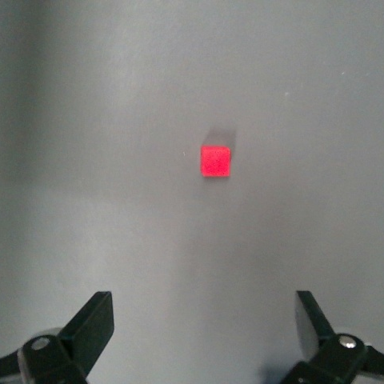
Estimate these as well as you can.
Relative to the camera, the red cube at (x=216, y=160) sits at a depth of 41.2 centimetres.
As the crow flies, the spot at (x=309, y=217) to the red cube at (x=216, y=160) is 18.0 centimetres.
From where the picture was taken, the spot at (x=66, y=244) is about 45.5 centimetres away.
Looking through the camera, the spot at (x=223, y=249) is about 47.4 centimetres away.
